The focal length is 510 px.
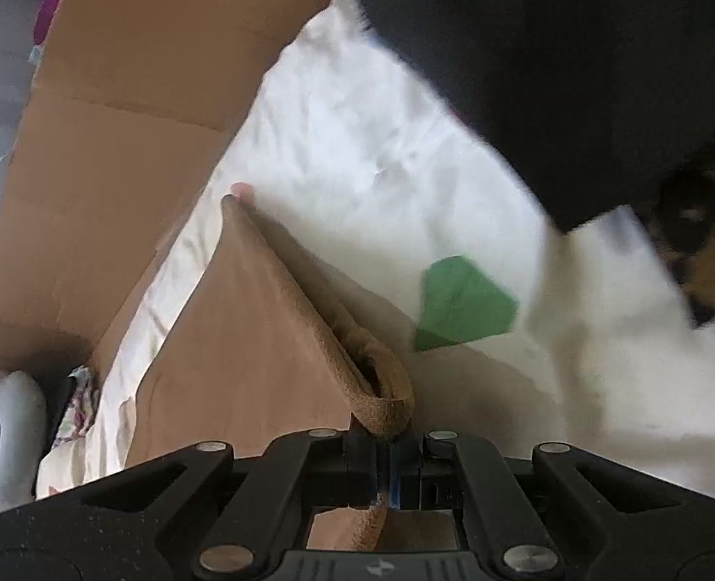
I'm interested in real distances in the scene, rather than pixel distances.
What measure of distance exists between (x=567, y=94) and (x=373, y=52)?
0.651 ft

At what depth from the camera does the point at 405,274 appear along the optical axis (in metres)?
0.243

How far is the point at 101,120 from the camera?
42.5 cm

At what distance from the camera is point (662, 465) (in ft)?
0.433

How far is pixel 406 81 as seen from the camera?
0.879ft

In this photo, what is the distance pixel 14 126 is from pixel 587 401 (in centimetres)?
60.6

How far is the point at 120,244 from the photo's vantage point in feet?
1.933

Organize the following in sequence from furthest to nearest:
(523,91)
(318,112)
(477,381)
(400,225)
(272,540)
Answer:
(318,112) → (400,225) → (477,381) → (523,91) → (272,540)

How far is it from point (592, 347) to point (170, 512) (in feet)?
0.461

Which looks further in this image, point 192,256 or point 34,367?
point 34,367

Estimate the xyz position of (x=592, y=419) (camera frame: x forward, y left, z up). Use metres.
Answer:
(0.153, -0.075, -0.042)

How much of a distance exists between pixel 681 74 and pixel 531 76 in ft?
0.133

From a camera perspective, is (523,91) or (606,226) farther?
(606,226)

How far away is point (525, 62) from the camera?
123 millimetres

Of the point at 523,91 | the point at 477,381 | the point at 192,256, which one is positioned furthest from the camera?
the point at 192,256

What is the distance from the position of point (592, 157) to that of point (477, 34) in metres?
0.046

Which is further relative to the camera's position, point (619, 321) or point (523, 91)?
point (619, 321)

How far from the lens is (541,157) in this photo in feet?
0.443

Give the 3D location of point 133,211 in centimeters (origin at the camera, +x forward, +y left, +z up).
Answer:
(54.4, 25.0, 8.7)

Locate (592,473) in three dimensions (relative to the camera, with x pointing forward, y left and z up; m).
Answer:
(0.079, -0.040, -0.031)

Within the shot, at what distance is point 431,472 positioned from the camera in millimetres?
97

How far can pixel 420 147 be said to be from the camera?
9.92 inches

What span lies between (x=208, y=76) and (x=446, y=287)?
1.028ft
